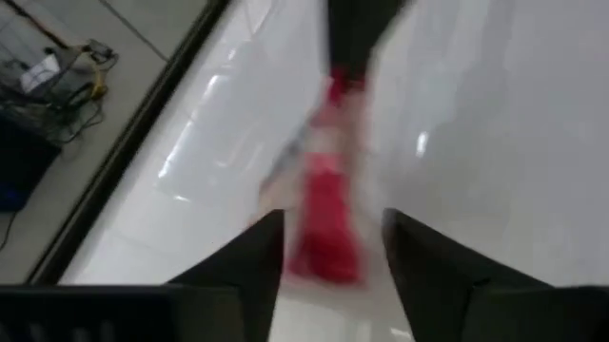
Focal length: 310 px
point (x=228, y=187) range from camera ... 0.28 metres
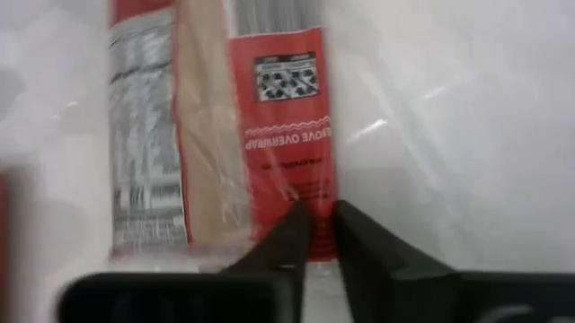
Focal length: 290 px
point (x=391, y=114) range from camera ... 0.10 metres
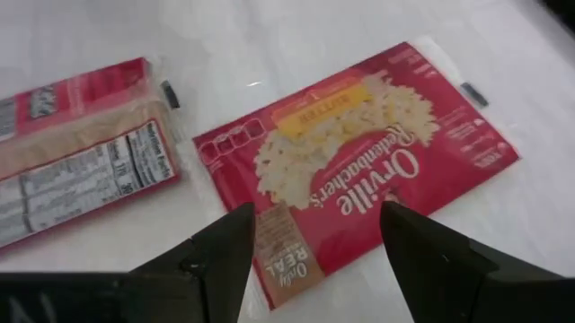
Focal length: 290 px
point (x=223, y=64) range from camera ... 0.21 metres
